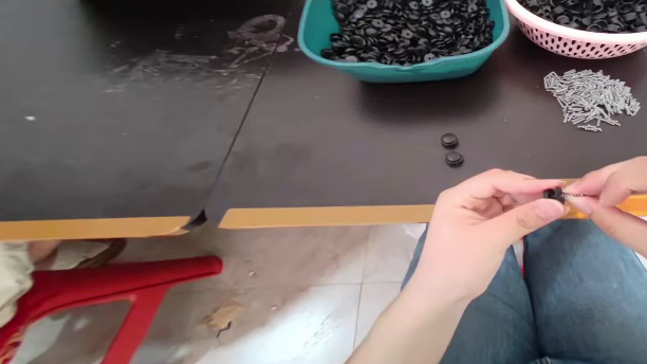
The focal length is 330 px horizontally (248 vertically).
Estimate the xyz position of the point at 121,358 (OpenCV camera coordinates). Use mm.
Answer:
(-356, 454, 1079)

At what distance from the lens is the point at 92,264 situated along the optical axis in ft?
3.999

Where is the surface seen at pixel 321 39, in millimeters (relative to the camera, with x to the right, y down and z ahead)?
(-11, -200, 364)

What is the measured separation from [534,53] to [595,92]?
0.518ft

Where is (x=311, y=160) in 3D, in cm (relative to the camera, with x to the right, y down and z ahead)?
(-1.2, -3.0, 39.1)

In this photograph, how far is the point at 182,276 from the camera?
48.96 inches

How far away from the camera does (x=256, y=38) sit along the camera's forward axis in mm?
487

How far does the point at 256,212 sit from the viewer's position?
392 mm

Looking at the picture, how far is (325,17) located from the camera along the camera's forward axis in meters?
0.377

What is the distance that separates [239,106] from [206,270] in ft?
3.168

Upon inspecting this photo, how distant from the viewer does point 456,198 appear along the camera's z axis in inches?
8.31

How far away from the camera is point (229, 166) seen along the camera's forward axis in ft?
1.387

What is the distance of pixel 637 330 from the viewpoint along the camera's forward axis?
330mm

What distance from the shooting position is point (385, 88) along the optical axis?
1.332 feet
